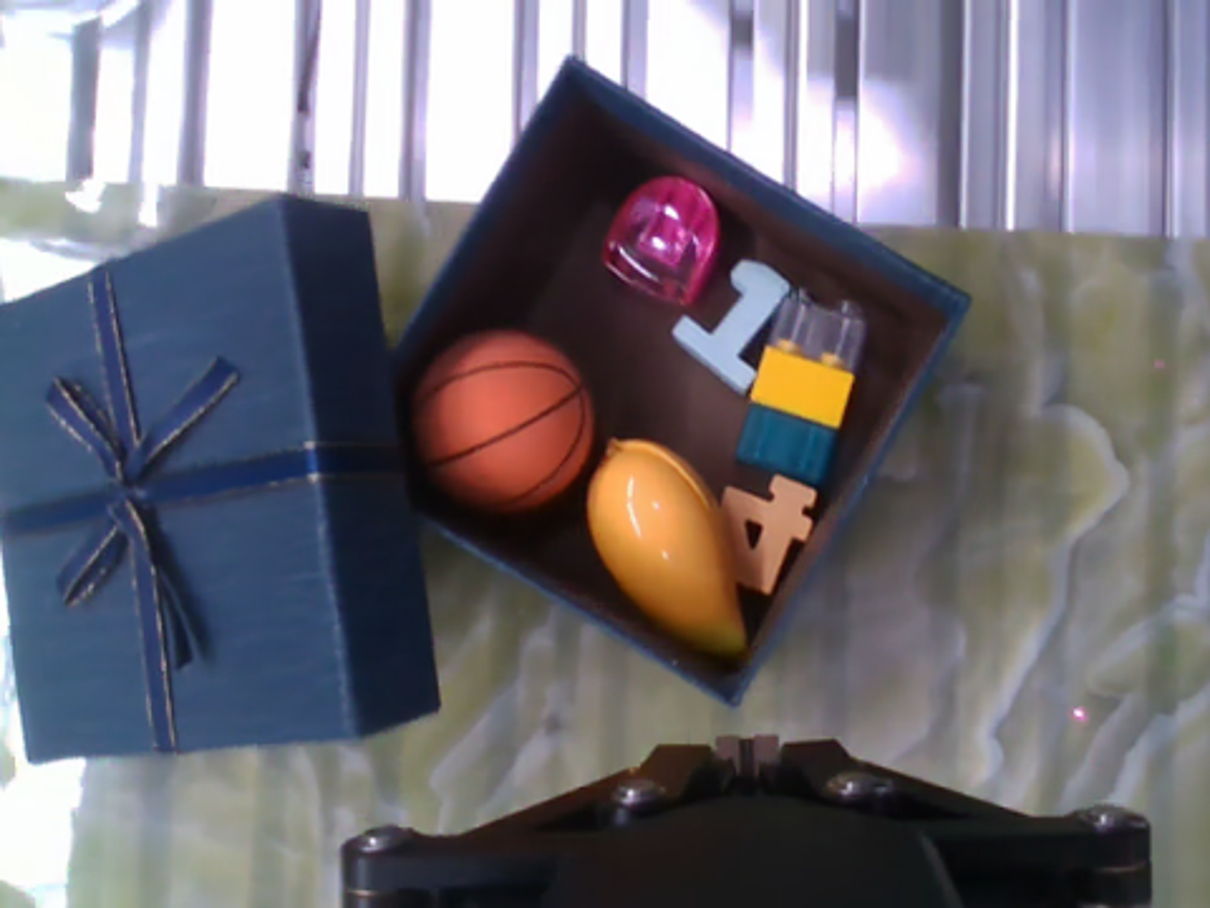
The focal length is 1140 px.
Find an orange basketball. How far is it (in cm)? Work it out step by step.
Location: (500, 394)
Edge pixels: (414, 421), (593, 421)
Span in pixels = 593 - 414 = 179 px
Real span ~ 5.6 cm
Distance = focal length * real span / span in pixels = 1140 * 5.6 / 179 = 35.7 cm
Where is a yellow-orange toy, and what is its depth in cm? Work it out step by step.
Location: (656, 528)
Edge pixels: (615, 443), (721, 655)
Span in pixels = sqrt((721 - 615)**2 + (655 - 443)**2) = 237 px
Real span ~ 8.2 cm
Distance = focal length * real span / span in pixels = 1140 * 8.2 / 237 = 39.4 cm
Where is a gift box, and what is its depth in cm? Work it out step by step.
Location: (210, 538)
Edge pixels: (171, 242), (234, 745)
Span in pixels = sqrt((234 - 171)**2 + (745 - 242)**2) = 507 px
Real span ~ 14.7 cm
Distance = focal length * real span / span in pixels = 1140 * 14.7 / 507 = 33.1 cm
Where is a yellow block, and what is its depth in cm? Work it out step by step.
Location: (802, 387)
Edge pixels: (756, 372), (845, 401)
Span in pixels = sqrt((845 - 756)**2 + (401 - 372)**2) = 94 px
Real span ~ 3.2 cm
Distance = focal length * real span / span in pixels = 1140 * 3.2 / 94 = 38.8 cm
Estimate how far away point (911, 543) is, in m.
0.420
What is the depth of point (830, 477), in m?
0.409
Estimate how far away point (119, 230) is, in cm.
41.4
